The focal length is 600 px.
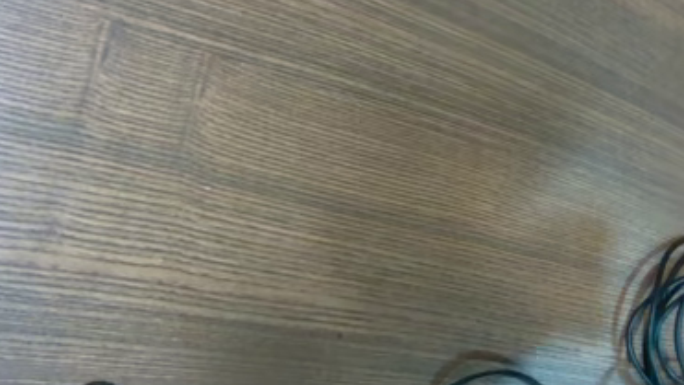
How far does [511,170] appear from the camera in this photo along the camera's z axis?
29.9cm

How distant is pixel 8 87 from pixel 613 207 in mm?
291

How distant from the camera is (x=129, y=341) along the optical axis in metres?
0.237

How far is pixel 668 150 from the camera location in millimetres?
340

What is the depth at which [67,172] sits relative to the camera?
0.749ft

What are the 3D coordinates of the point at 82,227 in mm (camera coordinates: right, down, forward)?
(-93, 13, 230)

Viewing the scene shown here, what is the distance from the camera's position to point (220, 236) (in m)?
0.248

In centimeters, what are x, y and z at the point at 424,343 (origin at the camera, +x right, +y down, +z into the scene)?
(4.0, 7.3, 28.3)

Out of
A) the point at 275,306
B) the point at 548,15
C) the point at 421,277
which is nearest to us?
the point at 275,306

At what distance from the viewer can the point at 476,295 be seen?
293mm

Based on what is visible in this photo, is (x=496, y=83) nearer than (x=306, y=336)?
No

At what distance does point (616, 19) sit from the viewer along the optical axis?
0.322 metres

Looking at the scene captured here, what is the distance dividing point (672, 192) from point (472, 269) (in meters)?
0.151

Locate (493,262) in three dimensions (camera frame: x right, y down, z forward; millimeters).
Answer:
(77, 36, 296)

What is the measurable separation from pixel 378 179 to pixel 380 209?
0.044 ft

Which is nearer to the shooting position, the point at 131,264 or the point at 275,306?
the point at 131,264

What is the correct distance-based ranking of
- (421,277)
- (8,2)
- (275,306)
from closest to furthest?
(8,2), (275,306), (421,277)

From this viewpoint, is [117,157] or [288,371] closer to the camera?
[117,157]

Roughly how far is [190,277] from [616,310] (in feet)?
0.776

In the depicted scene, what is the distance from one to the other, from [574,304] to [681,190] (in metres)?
0.107

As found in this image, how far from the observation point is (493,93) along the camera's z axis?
0.963 ft

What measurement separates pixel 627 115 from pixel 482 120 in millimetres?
102

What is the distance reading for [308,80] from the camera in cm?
26.0
